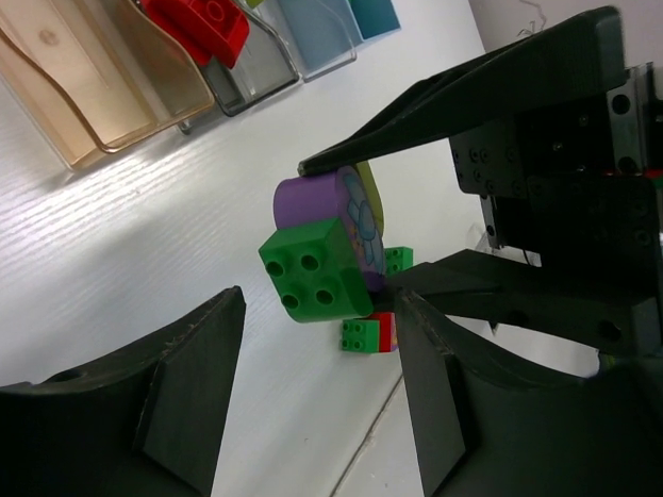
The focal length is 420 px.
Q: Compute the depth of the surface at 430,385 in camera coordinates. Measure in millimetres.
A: Around 96 mm.
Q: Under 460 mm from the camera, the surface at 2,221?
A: Yes.
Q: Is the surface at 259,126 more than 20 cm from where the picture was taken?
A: Yes.
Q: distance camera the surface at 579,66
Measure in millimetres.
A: Around 116 mm.
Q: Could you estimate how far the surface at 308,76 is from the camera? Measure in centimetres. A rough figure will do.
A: Around 41 cm.
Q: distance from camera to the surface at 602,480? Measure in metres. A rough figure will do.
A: Around 0.04 m.
